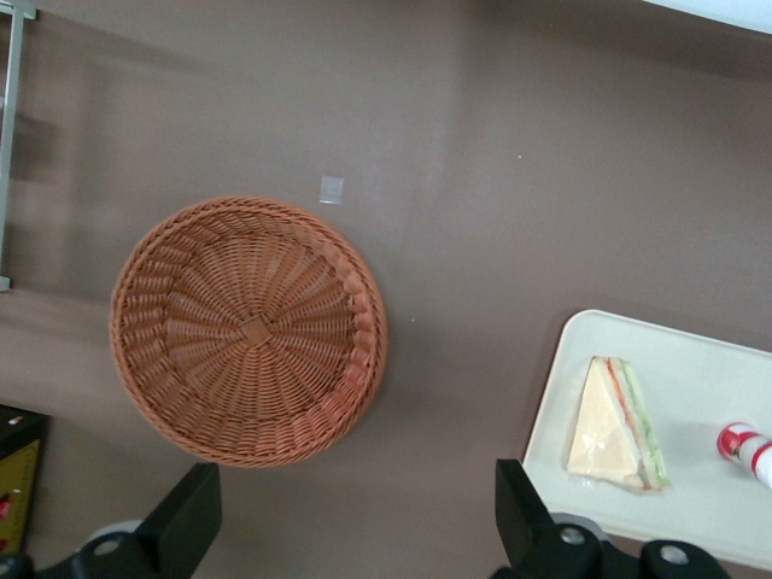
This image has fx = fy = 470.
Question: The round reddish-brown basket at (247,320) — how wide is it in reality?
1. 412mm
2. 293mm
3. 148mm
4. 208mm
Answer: 2

